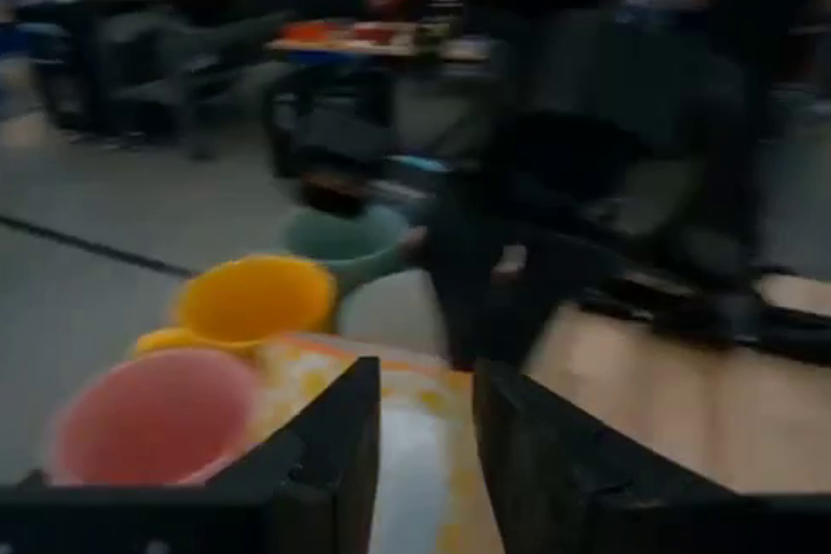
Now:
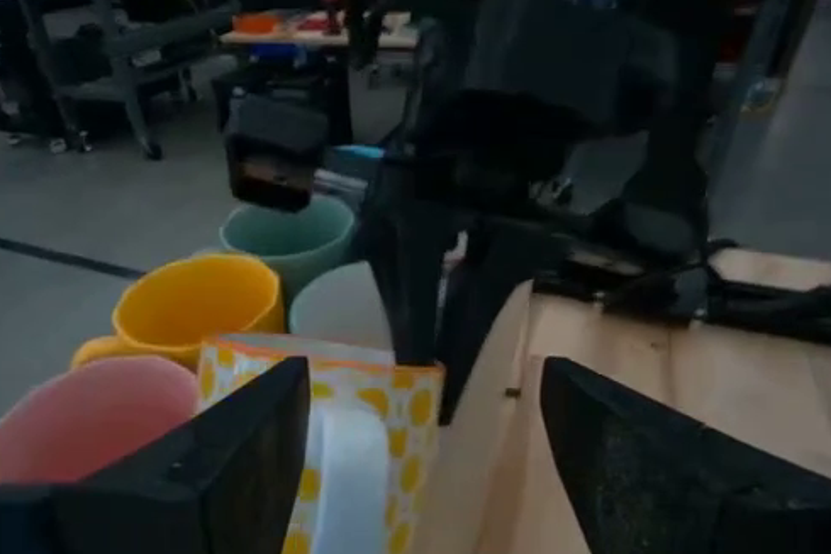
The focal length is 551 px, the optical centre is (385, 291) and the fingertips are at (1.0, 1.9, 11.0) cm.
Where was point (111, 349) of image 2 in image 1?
[172, 341]
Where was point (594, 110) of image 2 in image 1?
[654, 132]
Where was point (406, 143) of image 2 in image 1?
[471, 160]
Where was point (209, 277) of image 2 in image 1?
[267, 277]
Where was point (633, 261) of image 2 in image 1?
[683, 283]
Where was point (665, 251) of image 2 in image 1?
[717, 275]
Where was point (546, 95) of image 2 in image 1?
[617, 122]
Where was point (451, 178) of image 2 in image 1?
[510, 193]
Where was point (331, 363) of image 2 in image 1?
[391, 364]
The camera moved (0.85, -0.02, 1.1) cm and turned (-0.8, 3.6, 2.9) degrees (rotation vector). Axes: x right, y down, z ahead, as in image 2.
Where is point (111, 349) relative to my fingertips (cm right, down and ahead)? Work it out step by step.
Match in image 1: (172, 341)
Lens distortion: small, but the point shifts too little to triangulate reliably
Estimated depth ≈ 28.4 cm
Right of the camera = (x − centre x) × depth ÷ focal length = (111 − 385) × 28.4 ÷ 551 = -14.1 cm
Down from the camera = (y − centre y) × depth ÷ focal length = (349 − 291) × 28.4 ÷ 551 = 3.0 cm
From the fingertips = (right, down, depth) − fingertips = (-14.1, 3.0, 28.4) − (1.0, 1.9, 11.0) = (-15.1, 1.1, 17.4) cm
Would closing now pinch that exact spot? no
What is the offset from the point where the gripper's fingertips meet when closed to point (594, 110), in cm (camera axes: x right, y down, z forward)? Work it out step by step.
Match in image 1: (654, 132)
Lens distortion: small, but the point shifts too little to triangulate reliably
Estimated depth ≈ 16.1 cm
Right of the camera = (x − centre x) × depth ÷ focal length = (594 − 385) × 16.1 ÷ 551 = 6.1 cm
Down from the camera = (y − centre y) × depth ÷ focal length = (110 − 291) × 16.1 ÷ 551 = -5.3 cm
From the fingertips = (right, down, depth) − fingertips = (6.1, -5.3, 16.1) − (1.0, 1.9, 11.0) = (5.1, -7.2, 5.1) cm
Would closing now pinch that exact spot? no
